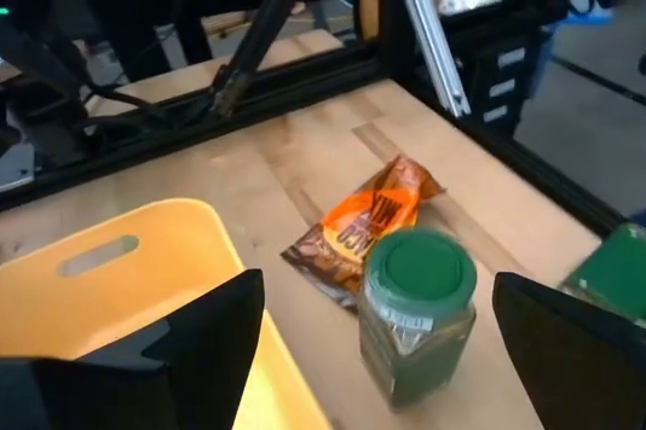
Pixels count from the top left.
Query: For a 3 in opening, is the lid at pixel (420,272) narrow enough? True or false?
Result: True.
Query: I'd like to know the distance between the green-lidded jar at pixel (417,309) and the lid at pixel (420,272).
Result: Just about 1.6 cm.
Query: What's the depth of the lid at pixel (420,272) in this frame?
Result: Around 16.0 cm.
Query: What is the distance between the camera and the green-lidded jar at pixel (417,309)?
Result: Roughly 15.3 cm from the viewpoint.
